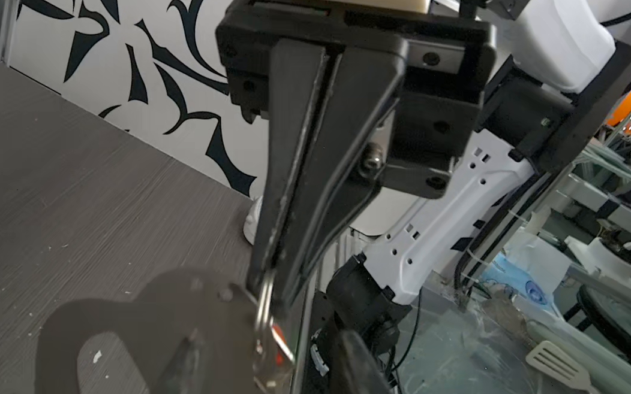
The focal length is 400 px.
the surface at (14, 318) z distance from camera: 15.7 in.
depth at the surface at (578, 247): 50.3 in.
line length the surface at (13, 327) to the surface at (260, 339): 16.2 in.
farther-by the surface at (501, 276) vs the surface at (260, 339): 29.8 in.
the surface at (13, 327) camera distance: 15.4 in.
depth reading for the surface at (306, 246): 4.7 in.
